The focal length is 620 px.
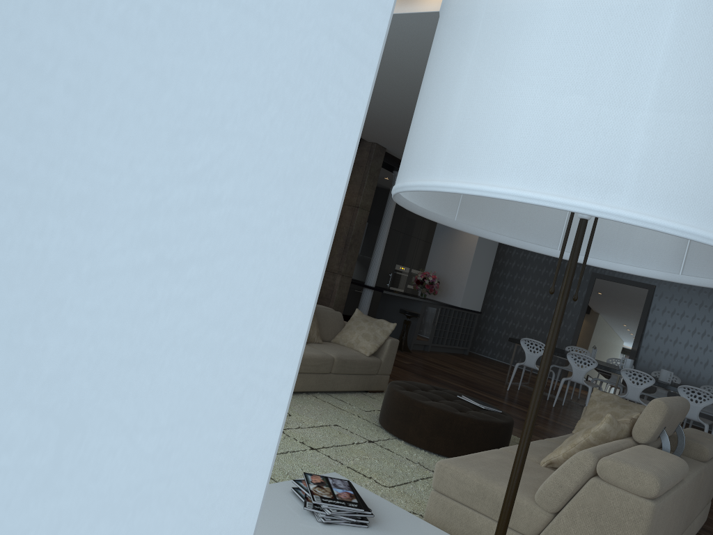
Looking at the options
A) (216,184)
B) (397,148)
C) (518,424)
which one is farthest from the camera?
(397,148)

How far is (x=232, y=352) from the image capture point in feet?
0.82

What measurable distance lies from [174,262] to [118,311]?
0.08ft

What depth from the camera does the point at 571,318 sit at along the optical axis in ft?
41.1

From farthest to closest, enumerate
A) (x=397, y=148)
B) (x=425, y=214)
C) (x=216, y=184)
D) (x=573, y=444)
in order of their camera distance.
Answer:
(x=397, y=148) > (x=573, y=444) > (x=425, y=214) > (x=216, y=184)

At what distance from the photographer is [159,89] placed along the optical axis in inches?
7.9

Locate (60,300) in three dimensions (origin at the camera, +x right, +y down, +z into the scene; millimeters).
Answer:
(-91, 10, 189)

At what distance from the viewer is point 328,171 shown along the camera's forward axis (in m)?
0.27

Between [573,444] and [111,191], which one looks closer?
[111,191]

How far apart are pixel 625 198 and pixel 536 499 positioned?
2.39 m

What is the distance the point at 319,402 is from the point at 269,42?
510 centimetres

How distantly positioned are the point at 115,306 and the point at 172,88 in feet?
0.25

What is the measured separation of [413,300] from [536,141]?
33.9ft

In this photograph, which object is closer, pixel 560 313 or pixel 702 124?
pixel 702 124

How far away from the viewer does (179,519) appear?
246mm

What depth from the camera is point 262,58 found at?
230mm

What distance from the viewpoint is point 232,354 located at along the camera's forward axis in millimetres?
250

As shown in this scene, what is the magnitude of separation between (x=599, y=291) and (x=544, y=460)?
954cm

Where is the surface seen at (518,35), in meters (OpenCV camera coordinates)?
(0.23, -0.32, 0.87)

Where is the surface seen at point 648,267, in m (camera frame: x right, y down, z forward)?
(0.64, 0.00, 1.36)

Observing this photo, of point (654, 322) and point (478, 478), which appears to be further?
point (654, 322)

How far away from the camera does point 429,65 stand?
1063 mm

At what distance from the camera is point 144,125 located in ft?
0.65
